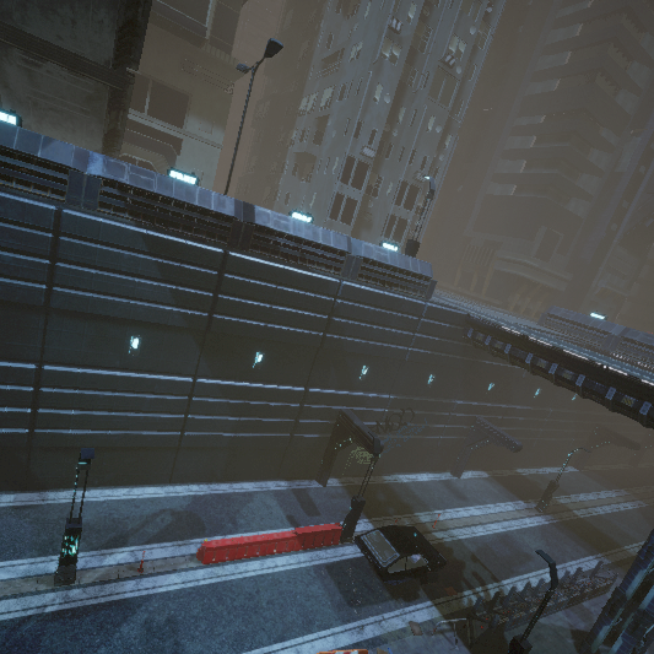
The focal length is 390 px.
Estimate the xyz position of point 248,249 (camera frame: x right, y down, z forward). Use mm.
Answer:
(-3510, -3396, 17365)

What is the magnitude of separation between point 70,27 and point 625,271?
63.4m

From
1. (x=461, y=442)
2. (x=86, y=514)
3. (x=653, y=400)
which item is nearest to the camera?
(x=86, y=514)

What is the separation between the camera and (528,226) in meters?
48.5

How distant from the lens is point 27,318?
13.9 m

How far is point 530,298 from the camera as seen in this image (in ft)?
169

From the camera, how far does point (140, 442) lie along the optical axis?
56.9ft

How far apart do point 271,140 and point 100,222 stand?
3610 centimetres

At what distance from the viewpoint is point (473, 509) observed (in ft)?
85.0

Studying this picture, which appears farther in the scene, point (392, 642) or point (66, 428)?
point (66, 428)

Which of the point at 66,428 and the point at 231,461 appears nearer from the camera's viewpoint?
the point at 66,428

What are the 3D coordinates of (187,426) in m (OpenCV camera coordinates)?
(-6.71, 4.76, 18.21)

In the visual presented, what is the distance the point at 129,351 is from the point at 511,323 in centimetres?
2217

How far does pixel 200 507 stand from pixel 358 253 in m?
14.8

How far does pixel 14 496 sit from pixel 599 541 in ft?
113

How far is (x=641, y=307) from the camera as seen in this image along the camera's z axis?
213ft

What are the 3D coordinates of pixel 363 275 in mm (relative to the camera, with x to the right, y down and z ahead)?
(1883, -2679, 20944)

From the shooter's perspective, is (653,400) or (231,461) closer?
(653,400)

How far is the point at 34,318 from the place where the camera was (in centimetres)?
1405

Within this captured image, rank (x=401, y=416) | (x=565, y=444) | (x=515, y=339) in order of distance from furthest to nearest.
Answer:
(x=565, y=444) → (x=401, y=416) → (x=515, y=339)

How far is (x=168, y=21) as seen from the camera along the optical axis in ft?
87.9

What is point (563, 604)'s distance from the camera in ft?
63.7

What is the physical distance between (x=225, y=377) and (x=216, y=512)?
6.50 metres
